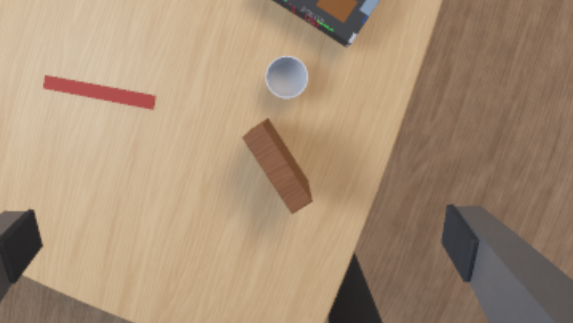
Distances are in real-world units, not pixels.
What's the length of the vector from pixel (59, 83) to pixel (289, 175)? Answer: 31.4 cm
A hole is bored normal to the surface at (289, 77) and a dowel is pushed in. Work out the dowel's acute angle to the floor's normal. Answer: 0 deg
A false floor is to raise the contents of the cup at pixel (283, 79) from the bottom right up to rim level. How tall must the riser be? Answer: 3.6 cm
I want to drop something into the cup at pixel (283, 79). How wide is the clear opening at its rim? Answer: 4.2 cm
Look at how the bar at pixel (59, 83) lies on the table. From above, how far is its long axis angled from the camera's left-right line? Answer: 12 deg
